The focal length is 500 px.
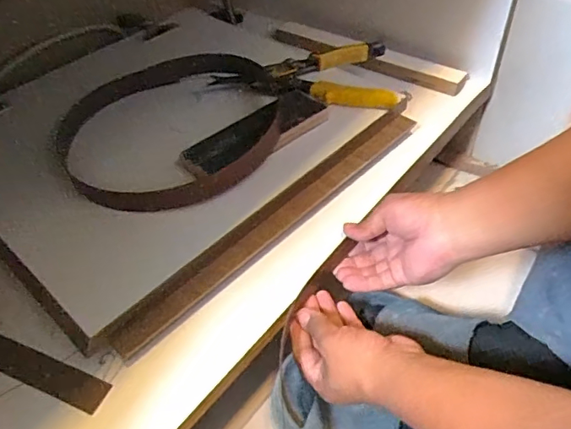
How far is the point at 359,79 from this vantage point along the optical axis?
0.71 meters

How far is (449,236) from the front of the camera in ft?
1.43

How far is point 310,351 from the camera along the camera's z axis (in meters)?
0.48

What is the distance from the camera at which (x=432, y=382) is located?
353 mm

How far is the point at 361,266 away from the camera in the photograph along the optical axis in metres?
0.53

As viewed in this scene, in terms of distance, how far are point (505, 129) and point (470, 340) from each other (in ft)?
1.36

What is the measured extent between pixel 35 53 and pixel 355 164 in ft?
1.86

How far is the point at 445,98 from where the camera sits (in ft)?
2.41

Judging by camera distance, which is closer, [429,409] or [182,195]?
[429,409]

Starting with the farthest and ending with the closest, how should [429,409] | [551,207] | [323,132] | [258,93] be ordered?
[258,93]
[323,132]
[551,207]
[429,409]

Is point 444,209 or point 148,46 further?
point 148,46

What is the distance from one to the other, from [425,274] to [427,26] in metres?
0.44

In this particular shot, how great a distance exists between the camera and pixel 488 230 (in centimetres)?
41.0

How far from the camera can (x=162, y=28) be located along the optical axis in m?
0.81

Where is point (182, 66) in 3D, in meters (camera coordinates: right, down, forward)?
(-0.138, -0.198, 0.673)

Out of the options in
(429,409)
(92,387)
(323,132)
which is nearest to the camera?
(429,409)

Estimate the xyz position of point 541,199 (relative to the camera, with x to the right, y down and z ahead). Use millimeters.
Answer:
(188, -11, 371)

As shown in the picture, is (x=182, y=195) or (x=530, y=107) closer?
(x=182, y=195)

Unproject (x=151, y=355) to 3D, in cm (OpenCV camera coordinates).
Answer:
(-12.1, 12.8, 45.7)

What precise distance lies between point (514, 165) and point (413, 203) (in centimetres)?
9.7

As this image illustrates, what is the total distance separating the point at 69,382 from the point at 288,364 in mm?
222

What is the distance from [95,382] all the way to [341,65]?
0.50 meters

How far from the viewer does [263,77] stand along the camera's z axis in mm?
662
